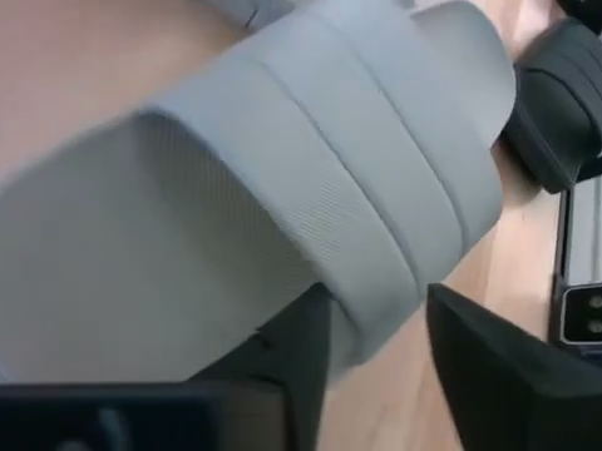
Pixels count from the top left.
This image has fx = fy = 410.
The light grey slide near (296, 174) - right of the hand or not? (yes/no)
no

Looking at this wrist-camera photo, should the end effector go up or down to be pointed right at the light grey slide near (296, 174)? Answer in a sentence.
Move up in the image.

